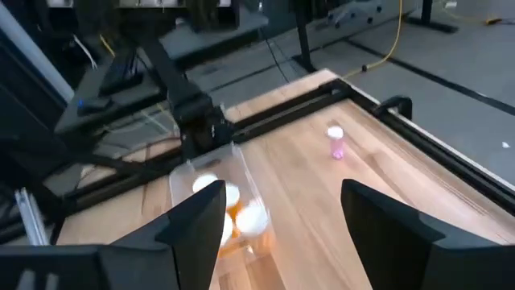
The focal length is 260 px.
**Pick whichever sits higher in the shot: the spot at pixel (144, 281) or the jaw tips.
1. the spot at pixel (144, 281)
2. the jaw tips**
2. the jaw tips

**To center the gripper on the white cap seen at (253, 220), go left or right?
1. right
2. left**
2. left

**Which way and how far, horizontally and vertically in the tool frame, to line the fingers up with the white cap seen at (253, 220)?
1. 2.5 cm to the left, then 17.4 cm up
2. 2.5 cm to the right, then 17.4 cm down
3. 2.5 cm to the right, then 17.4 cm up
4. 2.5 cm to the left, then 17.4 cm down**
4. 2.5 cm to the left, then 17.4 cm down

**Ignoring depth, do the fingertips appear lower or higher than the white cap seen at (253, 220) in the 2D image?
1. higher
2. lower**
1. higher

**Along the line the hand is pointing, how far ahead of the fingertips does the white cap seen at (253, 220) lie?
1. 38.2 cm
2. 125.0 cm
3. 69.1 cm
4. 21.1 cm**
4. 21.1 cm

